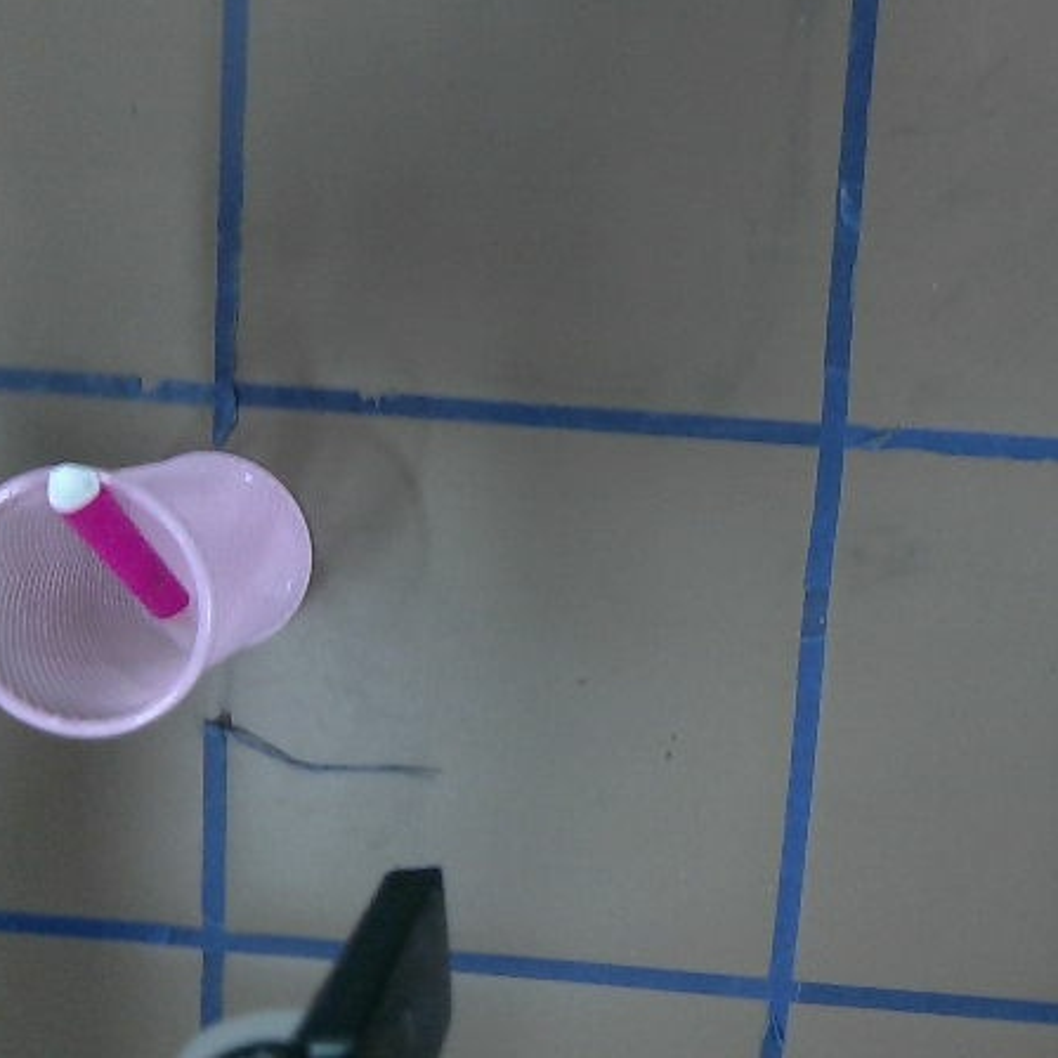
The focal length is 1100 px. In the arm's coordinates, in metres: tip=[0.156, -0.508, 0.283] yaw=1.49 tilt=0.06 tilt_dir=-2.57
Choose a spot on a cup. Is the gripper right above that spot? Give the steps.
Cup: pixel (55, 638)
Spot straight below the gripper: (749, 585)
Error right in the picture: about -0.251 m
Error up in the picture: about -0.005 m
Picture right, in the arm's axes = (cos(yaw), sin(yaw)) = (cos(1.49), sin(1.49)) = (0.081, 0.997)
Picture up, in the arm's axes = (-sin(yaw), cos(yaw)) = (-0.997, 0.081)
Move = error right * picture right + error up * picture up = -0.251 * (0.081, 0.997) + (-0.005) * (-0.997, 0.081) = (-0.015, -0.251) m
New position = tip + move = (0.156, -0.508) + (-0.015, -0.251) = (0.141, -0.759) m
Length of the move = sqrt((-0.015)^2 + (-0.251)^2) = 0.251 m
Lined up (within 0.02 m)? 0.251 >= 0.02, so no
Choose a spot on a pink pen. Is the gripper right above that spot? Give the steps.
Pink pen: pixel (86, 504)
Spot straight below the gripper: (749, 585)
Error right in the picture: about -0.202 m
Error up in the picture: about 0.047 m
Picture right, in the arm's axes = (cos(yaw), sin(yaw)) = (cos(1.49), sin(1.49)) = (0.081, 0.997)
Picture up, in the arm's axes = (-sin(yaw), cos(yaw)) = (-0.997, 0.081)
Move = error right * picture right + error up * picture up = -0.202 * (0.081, 0.997) + 0.047 * (-0.997, 0.081) = (-0.063, -0.198) m
New position = tip + move = (0.156, -0.508) + (-0.063, -0.198) = (0.093, -0.706) m
Length of the move = sqrt((-0.063)^2 + (-0.198)^2) = 0.208 m
Lined up (within 0.02 m)? 0.208 >= 0.02, so no
